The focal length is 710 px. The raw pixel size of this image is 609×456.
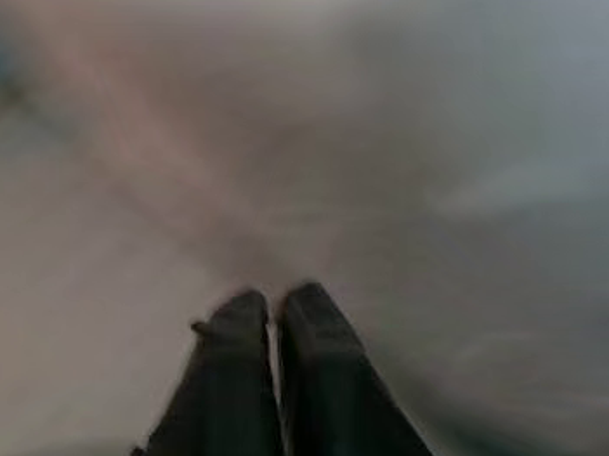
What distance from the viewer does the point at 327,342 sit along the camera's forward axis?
8.4 cm

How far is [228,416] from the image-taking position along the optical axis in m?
0.071

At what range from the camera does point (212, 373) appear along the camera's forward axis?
3.03 inches

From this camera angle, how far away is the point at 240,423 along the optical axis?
0.230 ft

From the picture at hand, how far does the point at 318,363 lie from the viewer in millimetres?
78

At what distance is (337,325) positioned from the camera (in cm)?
9.2

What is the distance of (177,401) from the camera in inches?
2.98

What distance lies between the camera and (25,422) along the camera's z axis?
0.795 metres
